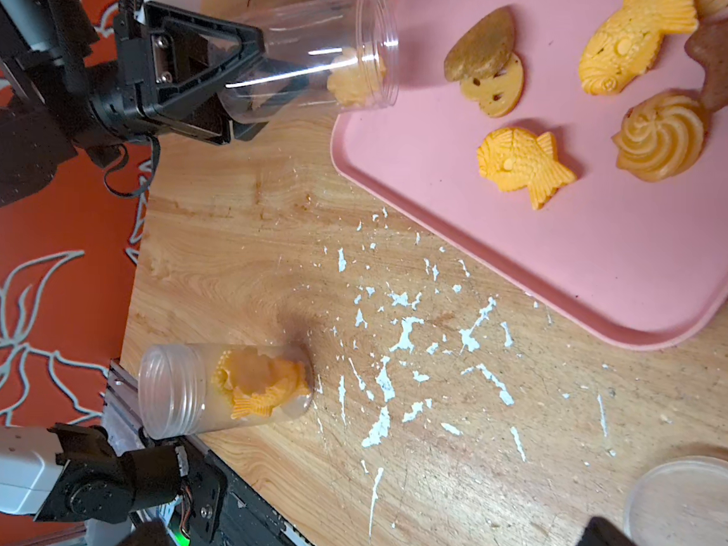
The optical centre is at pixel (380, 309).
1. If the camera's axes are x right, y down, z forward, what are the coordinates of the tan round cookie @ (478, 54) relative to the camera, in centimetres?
[6.8, -14.9, 27.7]
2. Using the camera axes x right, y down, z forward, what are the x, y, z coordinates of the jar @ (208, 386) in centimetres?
[-12.2, 5.9, 31.2]
